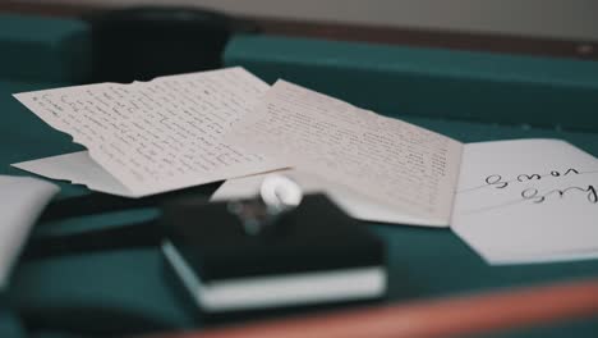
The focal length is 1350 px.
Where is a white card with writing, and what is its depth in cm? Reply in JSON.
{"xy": [159, 127], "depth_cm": 99.6}
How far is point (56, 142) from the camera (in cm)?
105.2
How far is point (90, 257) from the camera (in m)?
0.88
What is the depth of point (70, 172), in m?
0.98
